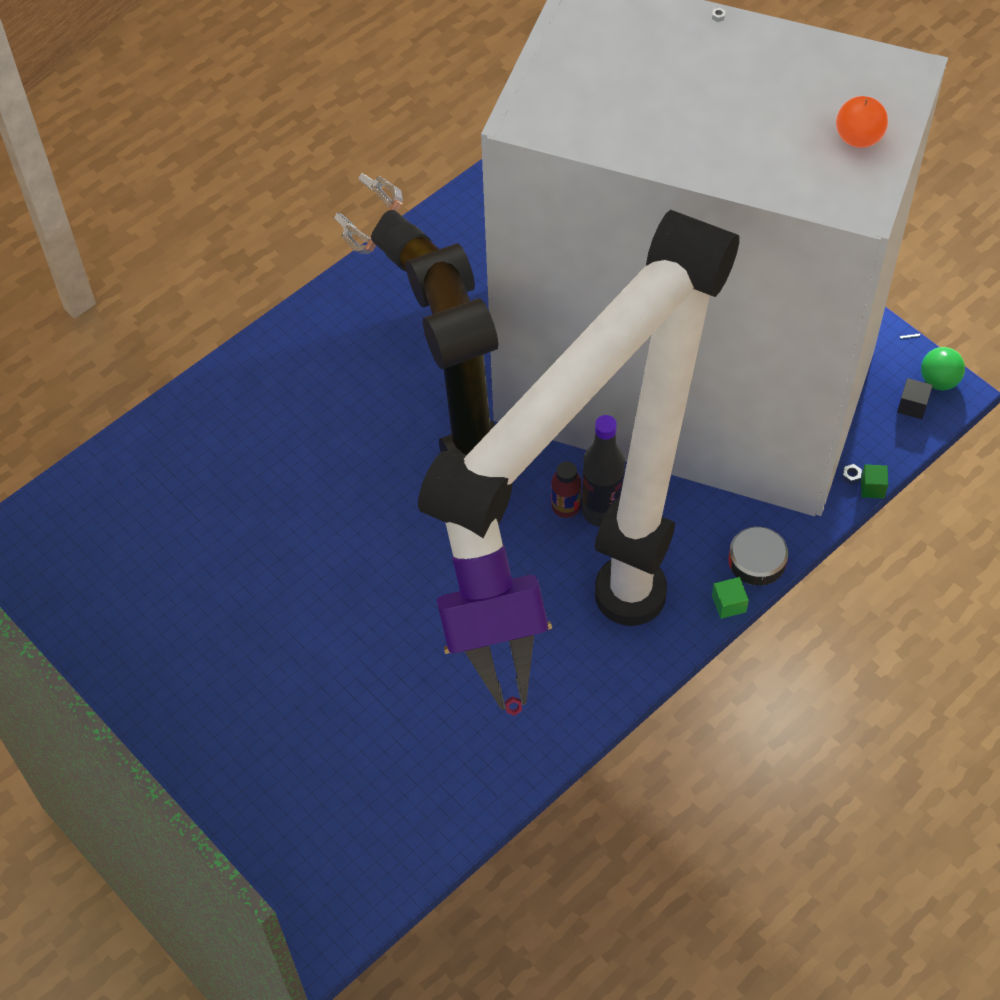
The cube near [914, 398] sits 9.3 ft from the camera.
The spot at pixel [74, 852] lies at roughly 11.5 ft from the camera.
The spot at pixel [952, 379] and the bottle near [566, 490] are 2.1 ft apart.
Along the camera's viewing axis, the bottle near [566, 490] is 8.9 ft out.
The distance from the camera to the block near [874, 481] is 9.0 ft.
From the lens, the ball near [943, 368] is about 9.3 ft away.
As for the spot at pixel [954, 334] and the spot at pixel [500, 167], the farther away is the spot at pixel [954, 334].
